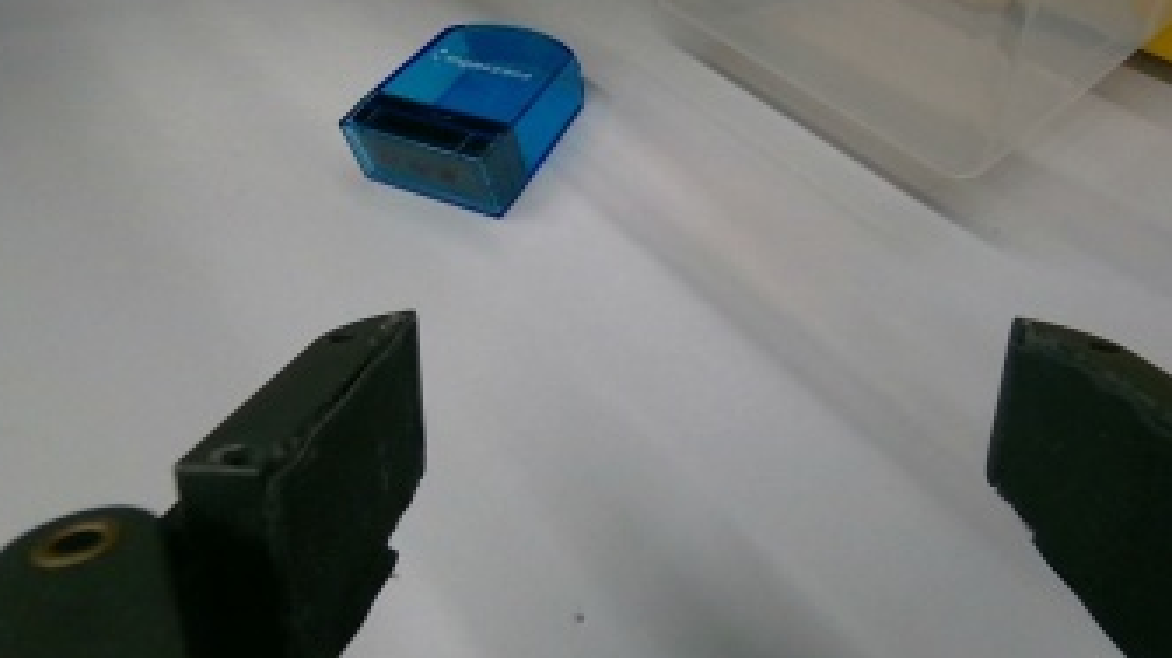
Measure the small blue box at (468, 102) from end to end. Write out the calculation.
Real size ≈ 6.1 cm
Endpoints: (408, 188), (522, 28)
Apparent size = √((522 − 408)² + (188 − 28)²) = 196 px
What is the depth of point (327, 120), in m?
0.25
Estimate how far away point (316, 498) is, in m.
0.06
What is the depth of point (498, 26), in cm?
23.6
